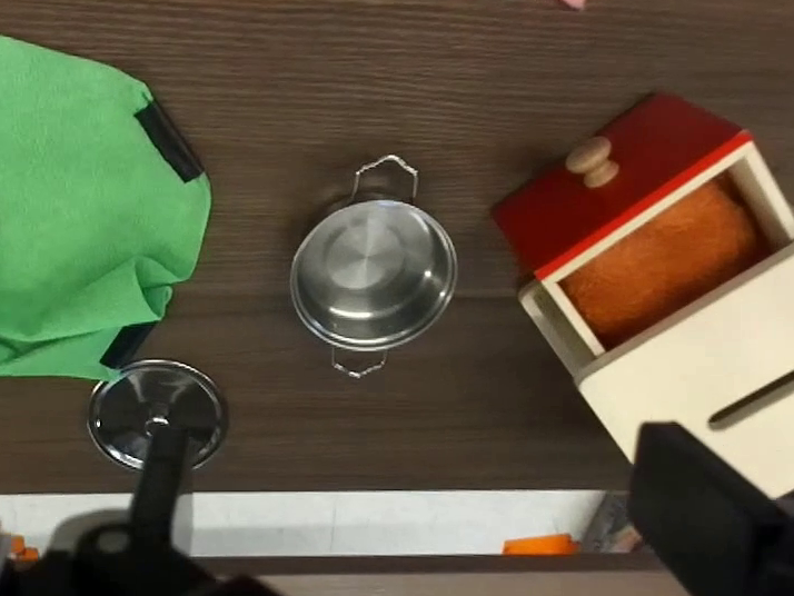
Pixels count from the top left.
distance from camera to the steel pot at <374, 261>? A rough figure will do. 49 cm or so.
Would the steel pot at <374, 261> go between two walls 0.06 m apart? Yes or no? no
